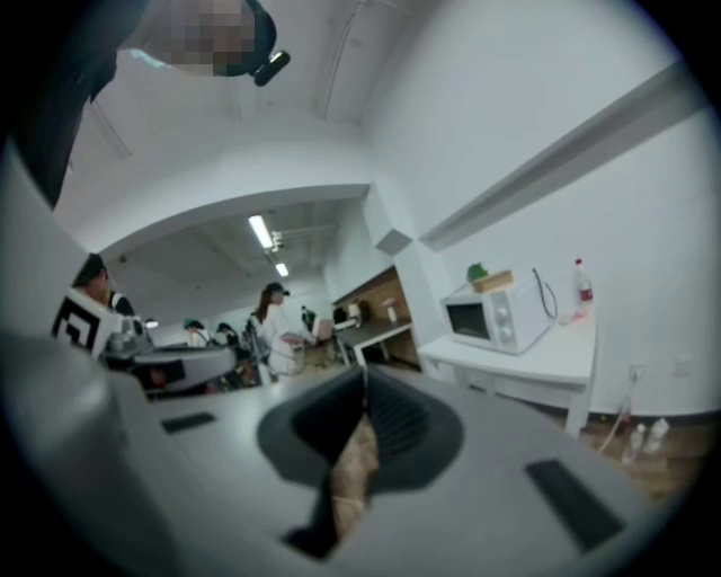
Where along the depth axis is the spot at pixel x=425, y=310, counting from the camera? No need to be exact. approximately 141cm
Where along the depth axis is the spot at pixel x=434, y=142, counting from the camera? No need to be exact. approximately 88cm
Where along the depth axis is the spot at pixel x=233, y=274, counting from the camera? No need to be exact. approximately 540cm
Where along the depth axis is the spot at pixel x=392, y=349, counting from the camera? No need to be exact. approximately 275cm
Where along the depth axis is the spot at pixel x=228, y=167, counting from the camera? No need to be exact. approximately 104cm
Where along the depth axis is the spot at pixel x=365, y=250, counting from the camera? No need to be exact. approximately 242cm
